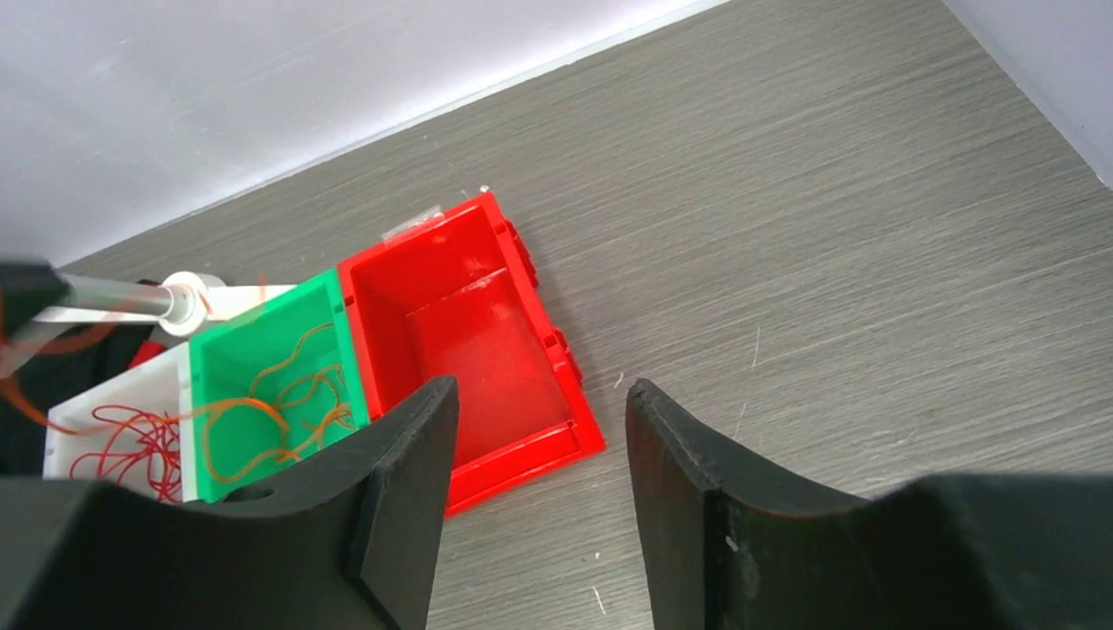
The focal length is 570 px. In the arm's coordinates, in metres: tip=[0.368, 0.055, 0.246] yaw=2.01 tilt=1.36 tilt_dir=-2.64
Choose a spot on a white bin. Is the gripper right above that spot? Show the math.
White bin: pixel (148, 387)
Spot straight below the gripper: (650, 518)
Offset right in the picture: about -0.343 m
Offset up in the picture: about 0.095 m
Picture right, in the arm's axes = (cos(yaw), sin(yaw)) = (cos(2.01), sin(2.01)) = (-0.425, 0.905)
Picture up, in the arm's axes = (-sin(yaw), cos(yaw)) = (-0.905, -0.425)
Move = offset right * picture right + offset up * picture up = -0.343 * (-0.425, 0.905) + 0.095 * (-0.905, -0.425) = (0.060, -0.351) m
Goal = tip + move = (0.368, 0.055) + (0.060, -0.351) = (0.428, -0.296) m
Distance to move = sqrt(0.060^2 + (-0.351)^2) = 0.356 m
Lined up (within 0.02 m)? 0.356 >= 0.02, so no
